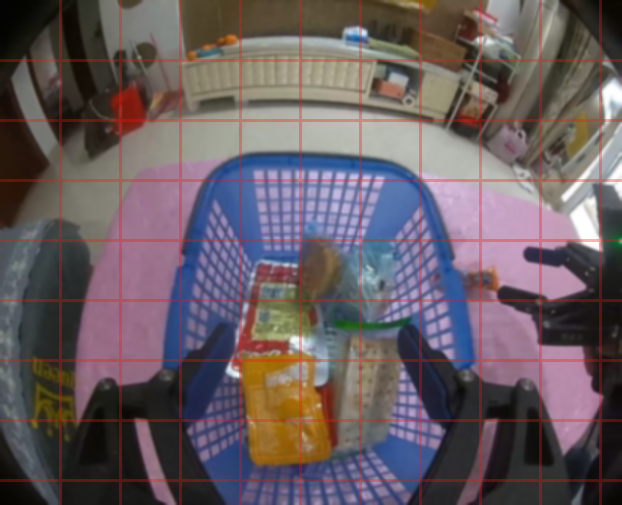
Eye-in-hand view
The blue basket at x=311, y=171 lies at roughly 0.18 m from the camera.
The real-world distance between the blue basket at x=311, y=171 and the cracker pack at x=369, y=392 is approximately 0.18 m.
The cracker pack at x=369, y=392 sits 0.16 m from the camera.
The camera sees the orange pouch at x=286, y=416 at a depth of 0.15 m.
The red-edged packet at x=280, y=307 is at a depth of 0.23 m.
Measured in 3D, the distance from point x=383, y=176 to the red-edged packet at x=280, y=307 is 0.16 m.
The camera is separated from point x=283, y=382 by 0.16 m.
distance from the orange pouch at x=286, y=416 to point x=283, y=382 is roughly 0.03 m
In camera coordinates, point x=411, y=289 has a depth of 0.18 m.
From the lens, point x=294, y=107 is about 1.20 m away.
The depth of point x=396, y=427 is 0.17 m.
